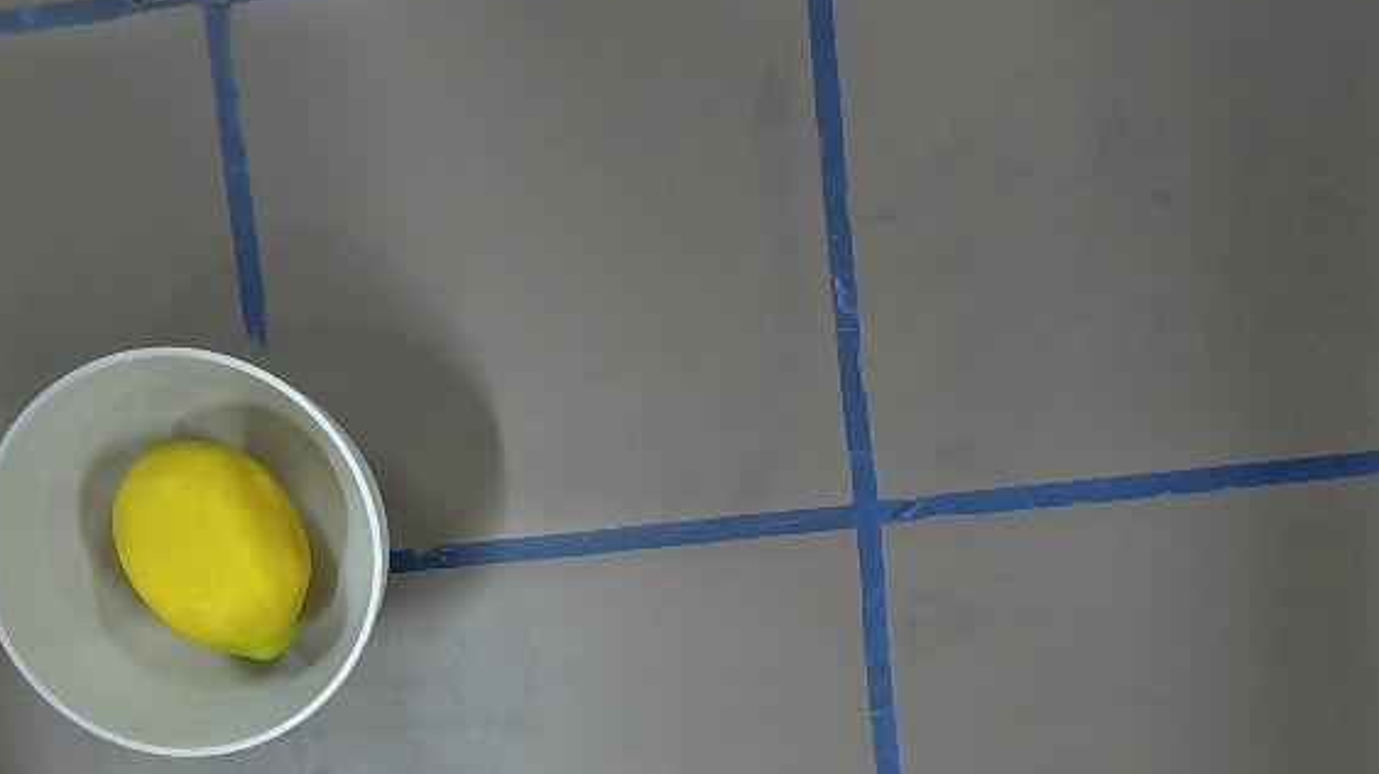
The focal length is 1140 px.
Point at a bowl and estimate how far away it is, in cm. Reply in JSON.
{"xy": [45, 642], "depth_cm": 43.1}
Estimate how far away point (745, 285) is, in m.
0.460
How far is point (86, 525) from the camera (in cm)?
45.8
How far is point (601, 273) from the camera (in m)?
0.461
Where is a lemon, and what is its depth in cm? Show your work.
Location: (211, 547)
Opposite edges: (111, 511), (311, 577)
Span in the image = sqrt((311 - 111)**2 + (577 - 511)**2) = 211 px
Actual span ~ 7.7 cm
Distance from the camera = focal length * actual span / span in the image = 1140 * 7.7 / 211 = 41.6 cm
